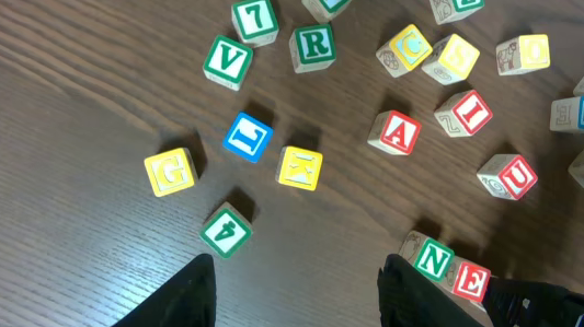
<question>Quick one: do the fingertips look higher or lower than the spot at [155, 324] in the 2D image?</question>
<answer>higher</answer>
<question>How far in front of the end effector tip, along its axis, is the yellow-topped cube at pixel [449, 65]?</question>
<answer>231 millimetres</answer>
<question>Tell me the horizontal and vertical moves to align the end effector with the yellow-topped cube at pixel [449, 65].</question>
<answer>132 millimetres to the right; 4 millimetres up</answer>
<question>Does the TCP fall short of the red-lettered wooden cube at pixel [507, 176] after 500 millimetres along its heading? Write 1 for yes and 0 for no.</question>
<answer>0</answer>
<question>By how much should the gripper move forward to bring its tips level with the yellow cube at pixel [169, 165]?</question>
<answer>160 millimetres</answer>
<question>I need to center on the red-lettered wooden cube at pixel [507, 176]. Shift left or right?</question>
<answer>right</answer>
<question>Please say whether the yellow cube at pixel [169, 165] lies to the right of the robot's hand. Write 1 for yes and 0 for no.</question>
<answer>0</answer>
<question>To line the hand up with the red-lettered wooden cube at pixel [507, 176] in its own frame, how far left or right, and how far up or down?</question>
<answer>186 millimetres to the right; 85 millimetres down</answer>
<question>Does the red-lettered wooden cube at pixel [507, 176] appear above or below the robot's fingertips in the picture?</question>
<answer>above</answer>
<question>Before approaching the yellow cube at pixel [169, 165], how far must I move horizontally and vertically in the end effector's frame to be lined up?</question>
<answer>93 millimetres to the left; 55 millimetres down</answer>
